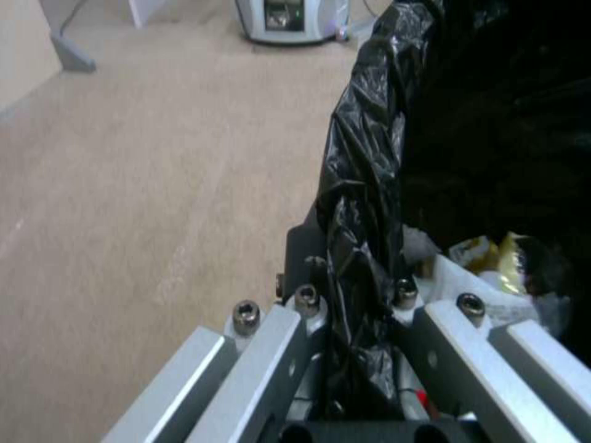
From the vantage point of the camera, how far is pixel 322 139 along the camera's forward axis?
0.858 metres

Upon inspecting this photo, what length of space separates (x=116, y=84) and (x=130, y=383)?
0.957 m

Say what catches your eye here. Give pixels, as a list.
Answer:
- yellowish wrapper (503, 254)
- black liner (362, 185)

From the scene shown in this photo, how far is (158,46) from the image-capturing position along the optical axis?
133.8 centimetres

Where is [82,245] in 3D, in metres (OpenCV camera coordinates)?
(-0.463, 0.037, 0.652)

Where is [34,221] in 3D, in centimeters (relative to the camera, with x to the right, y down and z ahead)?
(-61.2, -0.3, 70.2)

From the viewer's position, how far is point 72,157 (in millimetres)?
847

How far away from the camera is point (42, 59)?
3.687 feet

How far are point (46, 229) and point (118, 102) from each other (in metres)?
0.479

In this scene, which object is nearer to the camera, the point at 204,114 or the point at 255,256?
the point at 255,256

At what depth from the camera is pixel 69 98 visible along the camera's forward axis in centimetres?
106.2

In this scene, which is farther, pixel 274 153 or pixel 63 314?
pixel 274 153

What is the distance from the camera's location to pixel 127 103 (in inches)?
40.36

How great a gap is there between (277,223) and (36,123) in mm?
882

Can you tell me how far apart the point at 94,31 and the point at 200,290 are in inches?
57.82

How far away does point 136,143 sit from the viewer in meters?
0.879

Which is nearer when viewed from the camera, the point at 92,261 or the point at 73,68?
the point at 92,261

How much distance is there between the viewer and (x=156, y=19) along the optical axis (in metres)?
1.562
